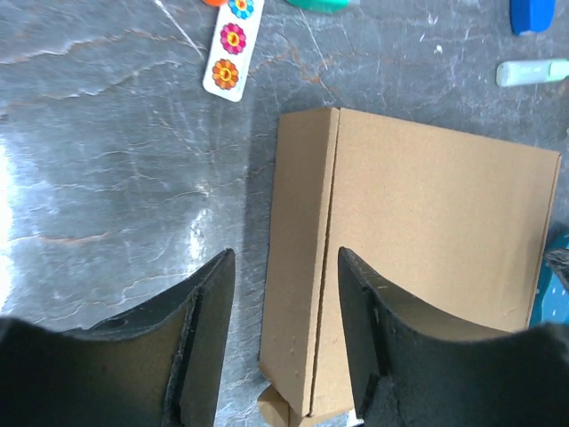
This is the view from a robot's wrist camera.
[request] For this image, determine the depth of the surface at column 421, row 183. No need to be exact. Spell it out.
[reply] Two hundred twenty-four millimetres.
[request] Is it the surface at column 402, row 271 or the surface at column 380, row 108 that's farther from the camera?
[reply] The surface at column 380, row 108.
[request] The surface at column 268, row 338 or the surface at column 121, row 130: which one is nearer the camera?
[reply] The surface at column 121, row 130.
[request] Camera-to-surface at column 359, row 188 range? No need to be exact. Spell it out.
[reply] One hundred ninety-nine millimetres.
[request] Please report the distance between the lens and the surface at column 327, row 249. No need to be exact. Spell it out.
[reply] One hundred ninety-five millimetres.
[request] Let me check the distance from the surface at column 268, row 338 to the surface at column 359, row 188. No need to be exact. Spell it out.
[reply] One hundred twenty-five millimetres.
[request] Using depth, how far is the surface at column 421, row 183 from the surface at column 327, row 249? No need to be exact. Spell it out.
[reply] Eighty-one millimetres.
